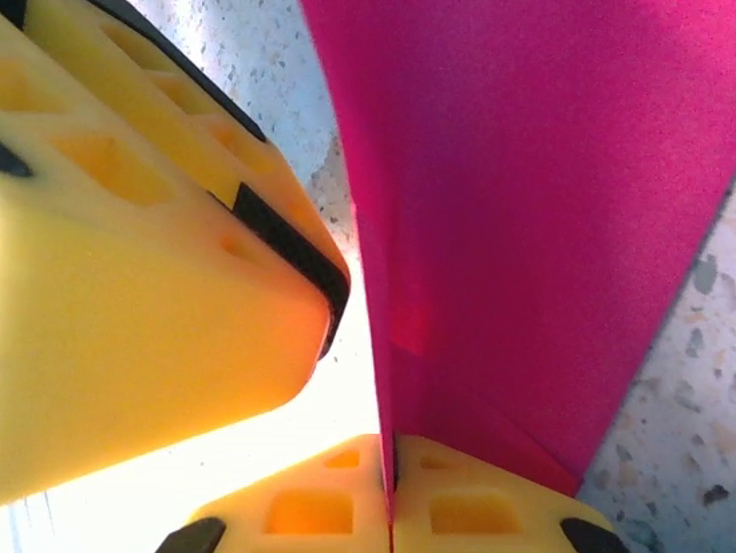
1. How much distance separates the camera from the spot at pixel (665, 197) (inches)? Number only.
3
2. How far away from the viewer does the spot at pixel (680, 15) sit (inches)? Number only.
3
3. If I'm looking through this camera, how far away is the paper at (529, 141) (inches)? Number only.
3
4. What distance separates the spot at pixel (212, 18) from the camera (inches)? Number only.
6
